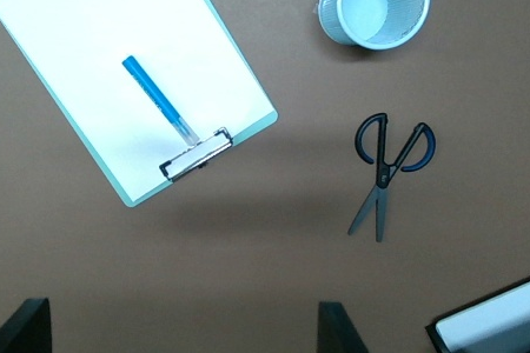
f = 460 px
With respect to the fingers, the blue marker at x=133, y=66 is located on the left.
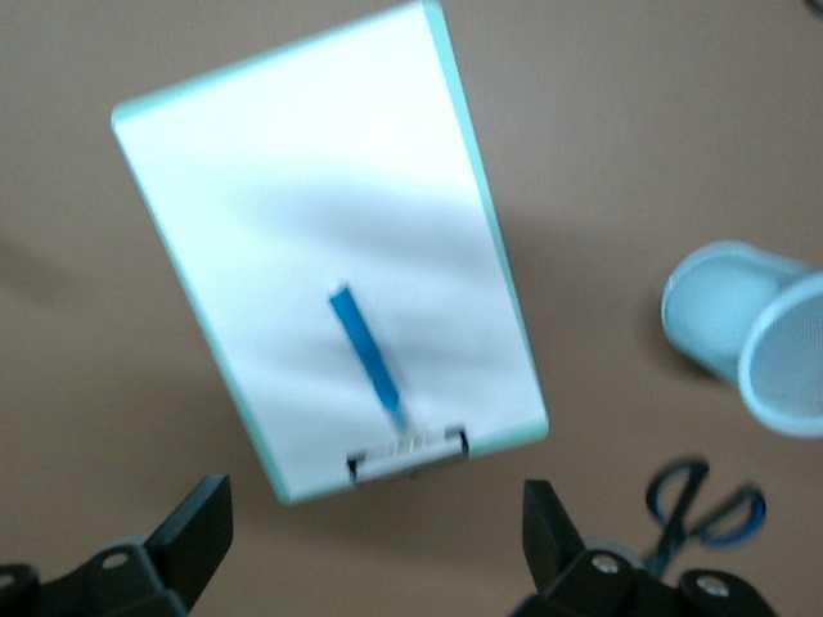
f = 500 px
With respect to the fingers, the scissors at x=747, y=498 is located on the right.
